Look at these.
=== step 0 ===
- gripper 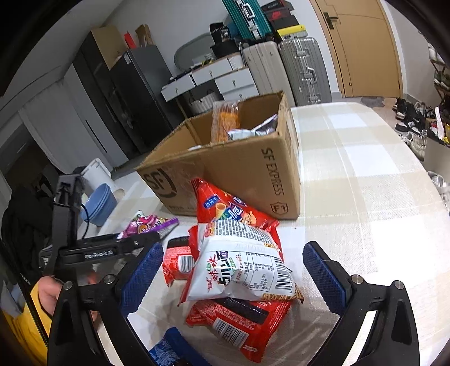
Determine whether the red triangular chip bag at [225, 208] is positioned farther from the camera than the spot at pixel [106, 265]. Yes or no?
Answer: No
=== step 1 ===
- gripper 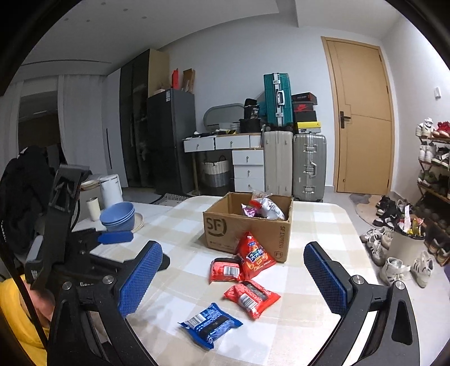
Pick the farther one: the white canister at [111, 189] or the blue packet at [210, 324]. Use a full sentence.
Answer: Depth comparison of the white canister at [111, 189] and the blue packet at [210, 324]: the farther is the white canister.
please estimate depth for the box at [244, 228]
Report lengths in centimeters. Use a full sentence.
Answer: Measured from the camera, the box at [244, 228] is 36.5 cm away.
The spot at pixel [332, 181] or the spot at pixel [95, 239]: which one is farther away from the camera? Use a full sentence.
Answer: Ranking the spot at pixel [332, 181] and the spot at pixel [95, 239] by depth, the farther comes out as the spot at pixel [332, 181].
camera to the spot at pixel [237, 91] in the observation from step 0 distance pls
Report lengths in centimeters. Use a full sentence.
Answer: The spot at pixel [237, 91] in the observation from step 0 is at a depth of 143.1 cm.
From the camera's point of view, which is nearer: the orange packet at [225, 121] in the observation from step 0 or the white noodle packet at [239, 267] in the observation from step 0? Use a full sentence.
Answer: From the camera's viewpoint, the closer of the orange packet at [225, 121] in the observation from step 0 and the white noodle packet at [239, 267] in the observation from step 0 is the white noodle packet.
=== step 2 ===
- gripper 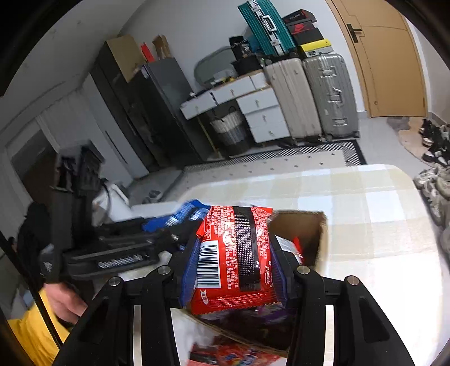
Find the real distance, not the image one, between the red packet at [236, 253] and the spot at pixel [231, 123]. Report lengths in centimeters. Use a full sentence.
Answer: The red packet at [236, 253] and the spot at pixel [231, 123] are 171.7 cm apart.
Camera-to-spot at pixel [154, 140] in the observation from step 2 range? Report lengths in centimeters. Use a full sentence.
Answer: The distance from the camera to the spot at pixel [154, 140] in the observation from step 2 is 224.0 cm.
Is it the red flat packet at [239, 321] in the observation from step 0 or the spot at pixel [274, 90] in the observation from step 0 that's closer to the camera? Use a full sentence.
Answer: Depth-wise, of the red flat packet at [239, 321] in the observation from step 0 and the spot at pixel [274, 90] in the observation from step 0, the nearer is the red flat packet at [239, 321] in the observation from step 0.
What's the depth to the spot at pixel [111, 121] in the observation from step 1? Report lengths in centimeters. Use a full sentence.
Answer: From where the picture was taken, the spot at pixel [111, 121] in the observation from step 1 is about 241.8 cm away.
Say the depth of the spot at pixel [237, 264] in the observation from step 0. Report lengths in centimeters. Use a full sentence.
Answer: The spot at pixel [237, 264] in the observation from step 0 sits 10.6 cm from the camera.
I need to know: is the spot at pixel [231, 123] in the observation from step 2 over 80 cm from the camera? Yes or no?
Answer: Yes
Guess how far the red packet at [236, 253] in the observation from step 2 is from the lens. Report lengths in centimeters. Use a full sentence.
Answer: The red packet at [236, 253] in the observation from step 2 appears at a camera distance of 9.7 cm.
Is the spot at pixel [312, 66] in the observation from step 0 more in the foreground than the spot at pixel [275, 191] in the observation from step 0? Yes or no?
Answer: No
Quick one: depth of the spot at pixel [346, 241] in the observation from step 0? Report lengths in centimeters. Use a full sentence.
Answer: Measured from the camera, the spot at pixel [346, 241] in the observation from step 0 is 13.6 cm away.
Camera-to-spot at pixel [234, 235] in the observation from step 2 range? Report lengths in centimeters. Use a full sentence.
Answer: In camera coordinates, the spot at pixel [234, 235] in the observation from step 2 has a depth of 10.4 cm.
